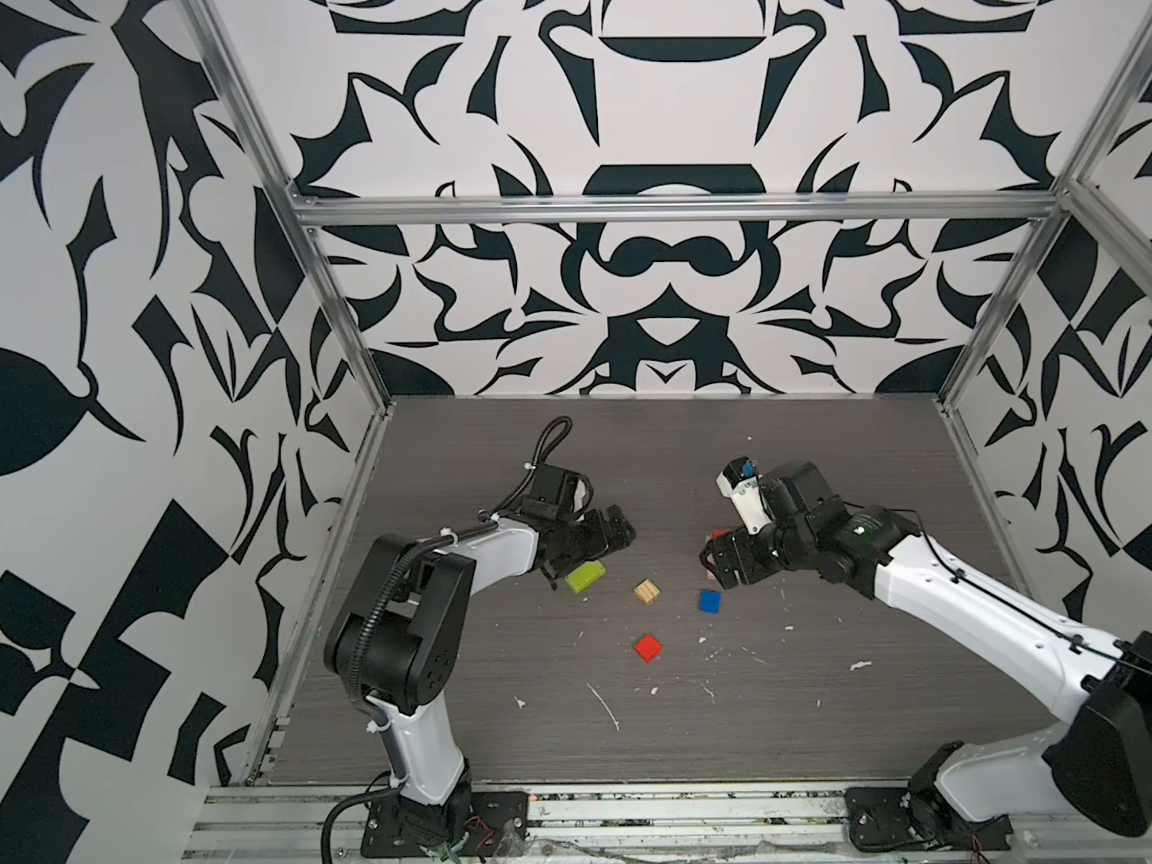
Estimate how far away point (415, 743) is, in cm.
56.4
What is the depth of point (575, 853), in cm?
73.7
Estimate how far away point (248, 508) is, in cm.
87.7
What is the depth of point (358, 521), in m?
1.103
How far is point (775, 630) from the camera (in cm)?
92.1
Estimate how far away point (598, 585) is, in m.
0.964
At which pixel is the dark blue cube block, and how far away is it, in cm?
(713, 601), 94.9 cm
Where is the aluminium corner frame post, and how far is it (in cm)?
(361, 348), 116.7 cm
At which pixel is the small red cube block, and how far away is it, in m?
(648, 647), 0.896 m
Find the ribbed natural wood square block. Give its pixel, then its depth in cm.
(646, 590), 94.9 cm
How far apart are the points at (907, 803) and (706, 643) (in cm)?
32.0
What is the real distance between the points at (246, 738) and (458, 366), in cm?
71.6
